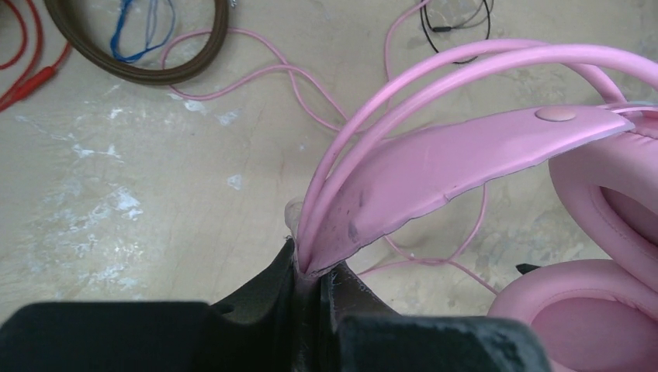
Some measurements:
(1) The point at (616, 353) or the point at (292, 249): which one is farther away from the camera?
Solution: The point at (616, 353).
(2) Of the two, the point at (202, 80) and the point at (448, 287), which one is farther back?
Solution: The point at (448, 287).
(3) Tell me whether the point at (110, 48) is closer to the camera than the point at (456, 118).
Solution: Yes.
(4) So how far away from us is the point at (36, 170) in this picture?
Solution: Around 31.4 centimeters.
(5) What is the true 3D distance from the point at (292, 249) to the point at (616, 353)?
Solution: Around 17.0 centimeters.
(6) The point at (202, 80) is how far from the point at (448, 287)?
Solution: Around 42.2 centimeters.
